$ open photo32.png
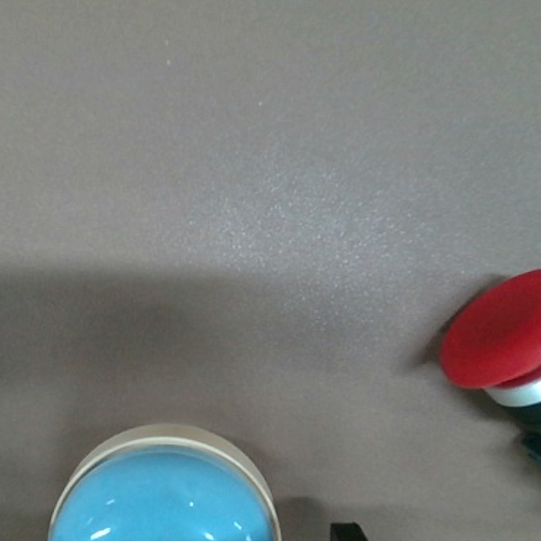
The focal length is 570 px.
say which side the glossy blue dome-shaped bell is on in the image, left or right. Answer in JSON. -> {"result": "left"}
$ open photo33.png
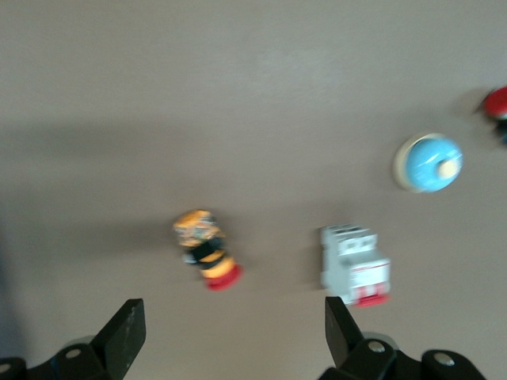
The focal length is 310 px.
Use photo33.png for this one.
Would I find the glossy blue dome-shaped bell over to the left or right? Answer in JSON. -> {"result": "right"}
